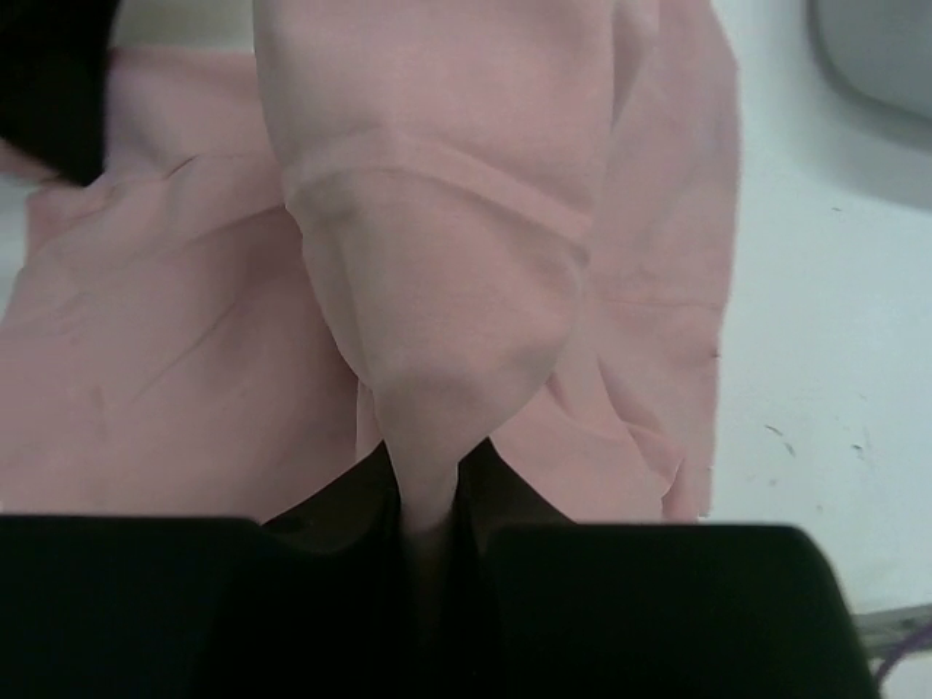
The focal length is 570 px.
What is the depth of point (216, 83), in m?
0.238
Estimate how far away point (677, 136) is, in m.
0.334
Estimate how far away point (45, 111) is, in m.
0.202
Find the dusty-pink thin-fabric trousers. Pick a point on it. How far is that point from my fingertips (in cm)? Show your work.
Where the fingertips would meet: pixel (442, 421), depth ≈ 14.9 cm
Dusty-pink thin-fabric trousers: pixel (428, 233), depth ≈ 12.2 cm
Forward = object depth - fingertip depth = 12.2 - 14.9 = -2.7 cm
Right of the fingertips ≈ -0.2 cm
Down from the fingertips ≈ -4.3 cm
Total distance = √(forward² + right² + down²) = √((-2.7)² + (-0.2)² + (-4.3)²) = 5.1 cm
